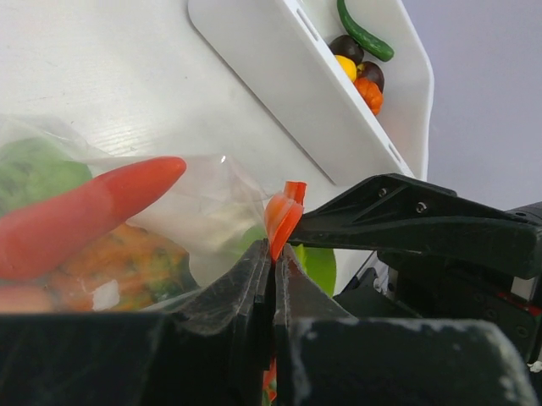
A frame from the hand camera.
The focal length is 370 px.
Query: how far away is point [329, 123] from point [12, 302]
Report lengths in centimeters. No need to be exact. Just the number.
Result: 39
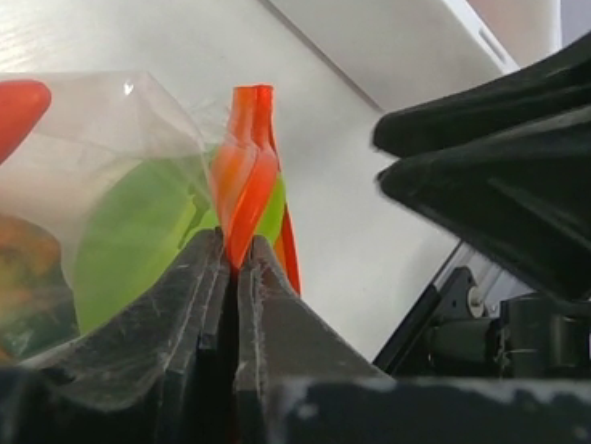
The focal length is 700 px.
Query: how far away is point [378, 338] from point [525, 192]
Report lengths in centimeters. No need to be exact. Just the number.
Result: 36
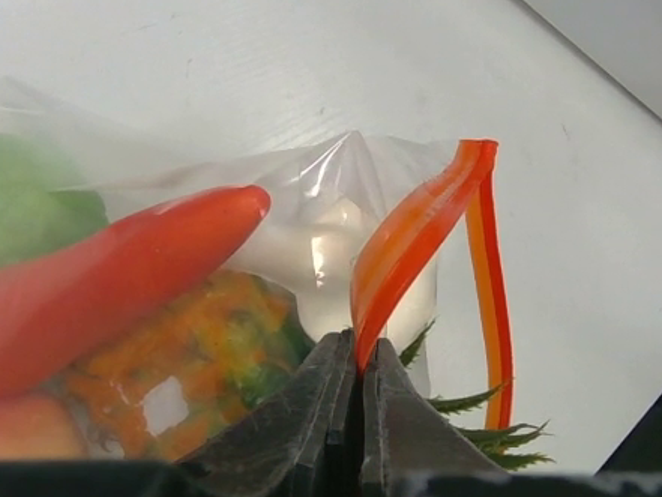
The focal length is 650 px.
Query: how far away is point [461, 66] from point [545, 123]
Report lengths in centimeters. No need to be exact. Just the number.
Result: 8
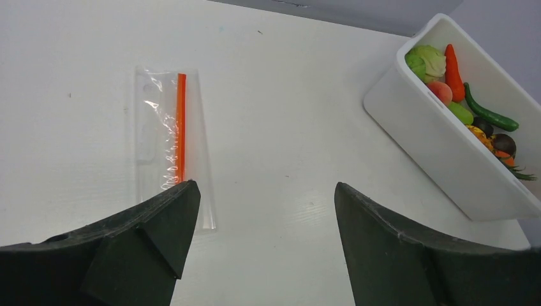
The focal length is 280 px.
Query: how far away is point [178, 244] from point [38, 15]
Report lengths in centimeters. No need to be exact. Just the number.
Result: 50
